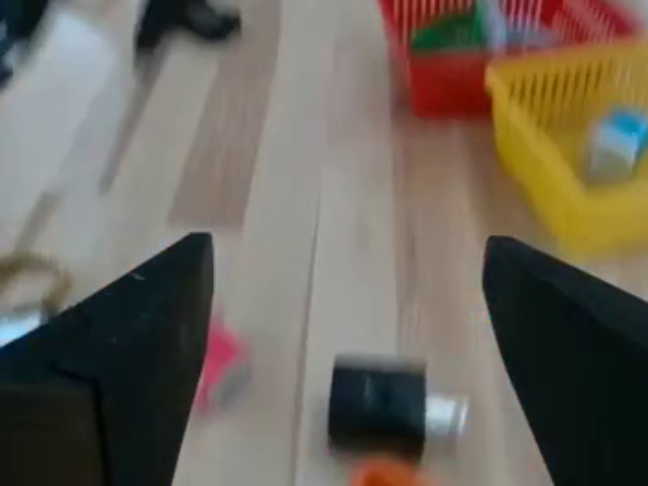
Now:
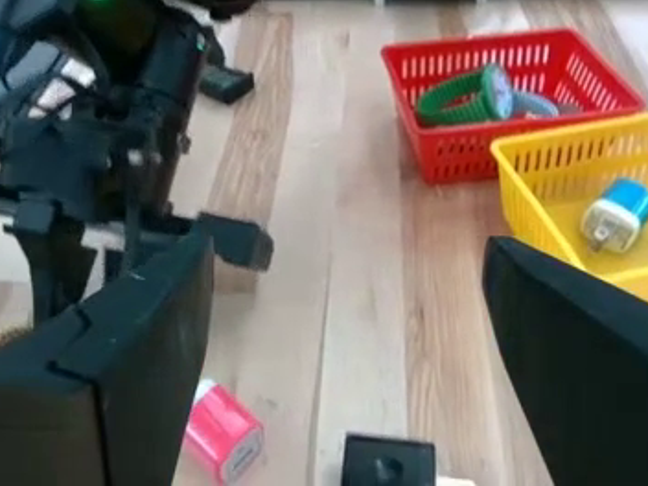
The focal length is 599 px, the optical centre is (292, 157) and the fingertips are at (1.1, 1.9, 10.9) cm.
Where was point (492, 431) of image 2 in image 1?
[483, 360]
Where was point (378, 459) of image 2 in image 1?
[367, 380]
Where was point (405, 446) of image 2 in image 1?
[395, 376]
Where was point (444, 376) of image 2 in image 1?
[436, 299]
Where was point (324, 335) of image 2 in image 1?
[314, 267]
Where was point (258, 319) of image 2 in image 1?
[245, 252]
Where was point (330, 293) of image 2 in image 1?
[319, 228]
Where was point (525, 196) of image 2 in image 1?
[519, 128]
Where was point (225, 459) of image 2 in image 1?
[213, 385]
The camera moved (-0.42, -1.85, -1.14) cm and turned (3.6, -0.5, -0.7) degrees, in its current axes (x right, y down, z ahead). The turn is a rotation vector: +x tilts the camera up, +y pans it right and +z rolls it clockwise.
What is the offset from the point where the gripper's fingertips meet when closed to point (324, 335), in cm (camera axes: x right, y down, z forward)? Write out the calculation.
Match in image 1: (314, 267)
Lens distortion: small
Corrected for the turn = (314, 267) rotated by (-3.6, 0.5, 0.7) degrees = (318, 307)
Shift in y = 307 - 335 = -28 px
Pixels from centre = 307 - 157 = 150 px
Depth = (focal length * move down - pixels from centre * move ahead) / shift = (599 * (-1.85) - 150 * (-1.14)) / (-28) = (-1108.15 - (-171)) / (-28) = -937.15 / (-28) = 33.5 cm
Right of the camera = (x - centre x) * depth / focal length = (324 - 292) * 33.5 / 599 = 1.8 cm
Down from the camera = (y - centre y) * depth / focal length = (335 - 157) * 33.5 / 599 = 10.0 cm
From the fingertips = (right, down, depth) - fingertips = (1.8, 10.0, 33.5) - (1.1, 1.9, 10.9) = (0.7, 8.1, 22.6) cm
Between the fingers? no
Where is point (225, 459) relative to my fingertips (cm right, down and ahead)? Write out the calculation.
Match in image 1: (213, 385)
Lens distortion: small
Corrected for the turn = (213, 385) rotated by (-3.6, 0.5, 0.7) degrees = (213, 428)
Shift in y = 428 - 459 = -31 px
Pixels from centre = 428 - 157 = 271 px
Depth = (focal length * move down - pixels from centre * move ahead) / shift = (599 * (-1.85) - 271 * (-1.14)) / (-31) = (-1108.15 - (-308.94)) / (-31) = -799.21 / (-31) = 25.8 cm
Right of the camera = (x - centre x) * depth / focal length = (225 - 292) * 25.8 / 599 = -2.9 cm
Down from the camera = (y - centre y) * depth / focal length = (459 - 157) * 25.8 / 599 = 13.0 cm
From the fingertips = (right, down, depth) - fingertips = (-2.9, 13.0, 25.8) - (1.1, 1.9, 10.9) = (-4.0, 11.1, 14.9) cm
Between the fingers? no
